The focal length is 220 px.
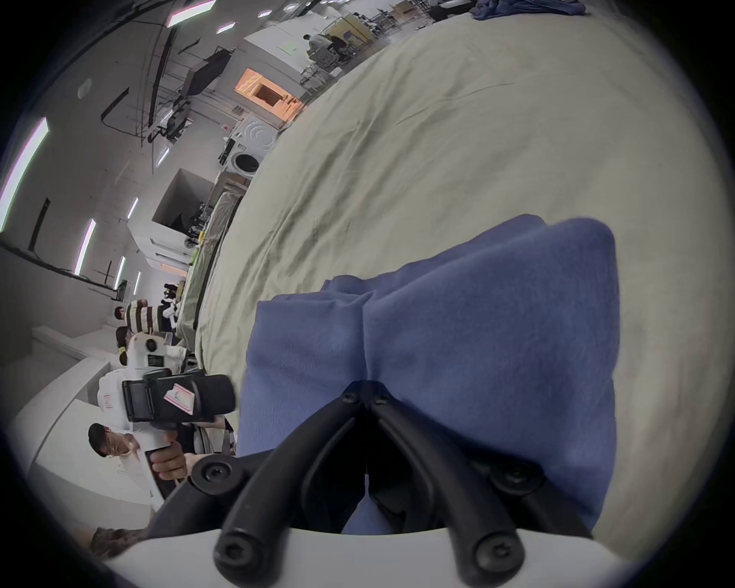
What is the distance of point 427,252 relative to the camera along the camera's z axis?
0.123 m

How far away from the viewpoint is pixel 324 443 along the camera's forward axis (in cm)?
6.2

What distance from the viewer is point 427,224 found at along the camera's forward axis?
128 mm

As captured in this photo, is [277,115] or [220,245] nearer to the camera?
[220,245]

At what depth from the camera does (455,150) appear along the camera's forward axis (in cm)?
12.9

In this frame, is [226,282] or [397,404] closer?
[397,404]

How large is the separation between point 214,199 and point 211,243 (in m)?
2.165

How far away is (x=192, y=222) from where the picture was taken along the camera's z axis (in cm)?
453.0

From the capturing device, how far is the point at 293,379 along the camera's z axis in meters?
0.141

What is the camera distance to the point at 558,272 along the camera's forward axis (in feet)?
0.204

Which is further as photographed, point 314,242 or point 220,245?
point 220,245

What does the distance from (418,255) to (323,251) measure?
0.333 ft

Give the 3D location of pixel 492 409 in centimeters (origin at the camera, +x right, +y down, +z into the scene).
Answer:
(4.9, 4.4, 6.8)

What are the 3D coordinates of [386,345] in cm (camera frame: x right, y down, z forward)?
(1.0, 2.6, 11.0)

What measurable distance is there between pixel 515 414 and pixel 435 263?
0.085 metres

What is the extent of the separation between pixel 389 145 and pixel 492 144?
0.107 m

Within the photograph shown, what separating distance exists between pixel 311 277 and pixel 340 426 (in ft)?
0.485

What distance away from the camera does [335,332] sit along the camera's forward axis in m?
0.132

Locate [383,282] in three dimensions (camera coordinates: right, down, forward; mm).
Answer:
(10, -8, 138)

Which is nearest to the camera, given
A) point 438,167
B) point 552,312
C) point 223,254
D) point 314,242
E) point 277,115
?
point 552,312

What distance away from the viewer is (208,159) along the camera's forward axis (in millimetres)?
4611

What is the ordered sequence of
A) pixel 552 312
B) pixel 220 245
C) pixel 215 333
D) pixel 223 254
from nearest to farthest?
pixel 552 312 → pixel 215 333 → pixel 223 254 → pixel 220 245
